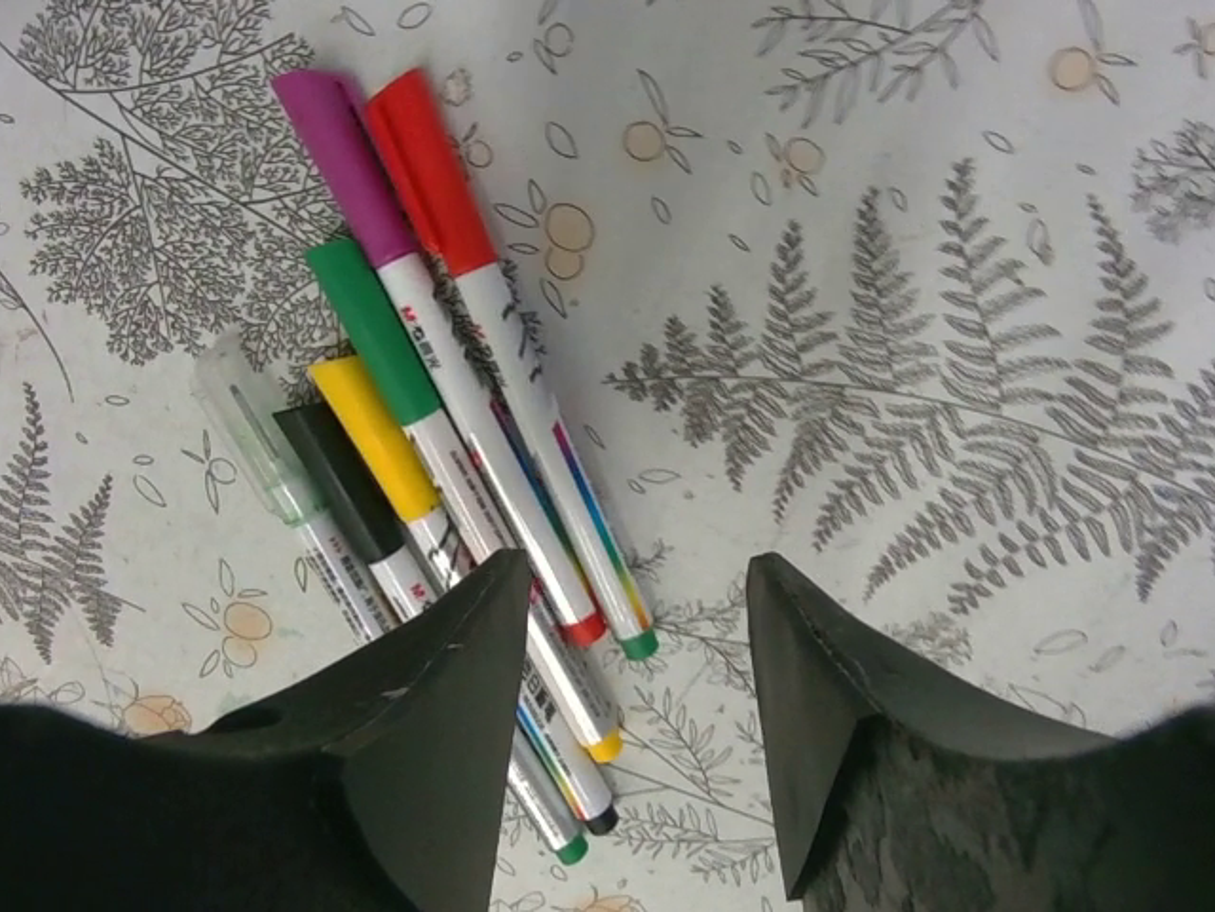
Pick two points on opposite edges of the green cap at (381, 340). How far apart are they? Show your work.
Physical size: about 4.1 cm
Opposite edges: (327, 244), (424, 416)
Size in the image = sqrt((424 - 327)^2 + (416 - 244)^2) = 197 px
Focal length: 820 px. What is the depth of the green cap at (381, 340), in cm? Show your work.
Distance from the camera = focal length * physical size / size in the image = 820 * 4.1 / 197 = 17.1 cm
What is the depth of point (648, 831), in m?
0.229
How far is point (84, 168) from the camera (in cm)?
18.2
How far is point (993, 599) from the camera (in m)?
0.202
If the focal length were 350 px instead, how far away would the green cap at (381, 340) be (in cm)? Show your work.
Distance from the camera = focal length * physical size / size in the image = 350 * 4.1 / 197 = 7.3 cm
